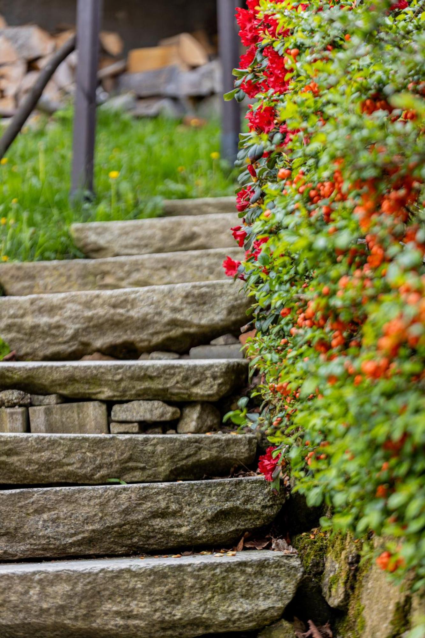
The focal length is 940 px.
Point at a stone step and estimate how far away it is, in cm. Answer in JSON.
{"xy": [155, 234], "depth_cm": 354.1}
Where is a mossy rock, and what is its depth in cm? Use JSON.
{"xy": [339, 571], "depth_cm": 230.6}
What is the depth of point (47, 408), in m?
2.790
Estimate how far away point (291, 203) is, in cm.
201.0
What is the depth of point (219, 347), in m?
2.975
